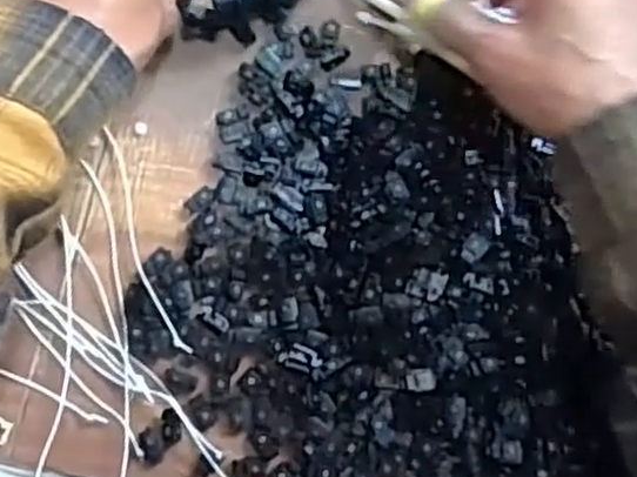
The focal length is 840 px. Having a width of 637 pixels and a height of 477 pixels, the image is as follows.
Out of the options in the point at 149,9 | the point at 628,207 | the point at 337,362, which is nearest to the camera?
the point at 628,207

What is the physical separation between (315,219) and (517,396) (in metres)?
0.12

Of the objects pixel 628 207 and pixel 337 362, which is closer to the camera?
pixel 628 207

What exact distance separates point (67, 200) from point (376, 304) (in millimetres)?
150

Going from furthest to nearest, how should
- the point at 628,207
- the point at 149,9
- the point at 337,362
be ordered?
the point at 337,362 → the point at 149,9 → the point at 628,207

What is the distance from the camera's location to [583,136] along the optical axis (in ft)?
0.97

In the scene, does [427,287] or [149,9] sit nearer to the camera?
[149,9]

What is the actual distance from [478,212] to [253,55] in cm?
13.0

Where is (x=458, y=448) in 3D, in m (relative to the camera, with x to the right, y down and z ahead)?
(0.064, 0.095, 0.387)

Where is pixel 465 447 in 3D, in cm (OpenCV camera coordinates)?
(6.7, 9.4, 38.6)

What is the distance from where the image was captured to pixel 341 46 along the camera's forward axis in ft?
1.31

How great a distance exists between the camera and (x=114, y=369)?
37.3 cm

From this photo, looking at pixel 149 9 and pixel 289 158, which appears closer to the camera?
pixel 149 9

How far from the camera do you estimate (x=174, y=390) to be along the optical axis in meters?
0.38

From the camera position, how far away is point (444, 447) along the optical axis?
0.39 m

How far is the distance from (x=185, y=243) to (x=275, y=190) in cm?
4.9

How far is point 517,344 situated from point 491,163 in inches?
3.30

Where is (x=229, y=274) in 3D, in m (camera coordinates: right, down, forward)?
(-0.041, 0.016, 0.382)

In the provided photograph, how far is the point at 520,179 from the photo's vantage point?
0.39m

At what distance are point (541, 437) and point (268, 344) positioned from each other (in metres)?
0.13

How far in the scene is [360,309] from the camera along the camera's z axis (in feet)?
1.24

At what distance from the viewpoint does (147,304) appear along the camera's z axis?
14.86 inches

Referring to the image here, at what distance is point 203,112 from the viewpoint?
0.40 metres
